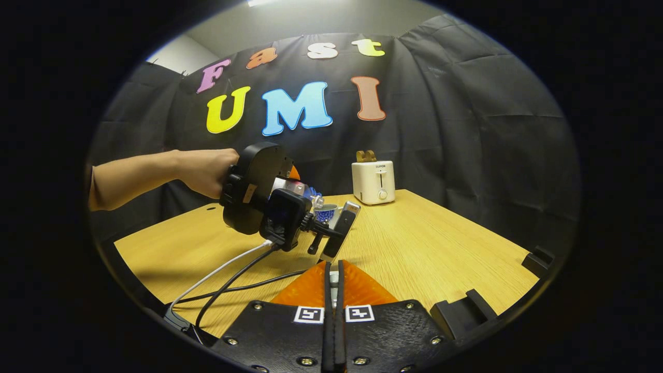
| farther one between the cream toaster @ [373, 181] and point [373, 72] | point [373, 72] |
| 3D distance between the cream toaster @ [373, 181] and point [230, 214] (cm) | 46 |
| point [199, 138] camera depth (cm) | 70 |
| estimated 3D distance, point [301, 99] to point [393, 195] (cm) | 67 |
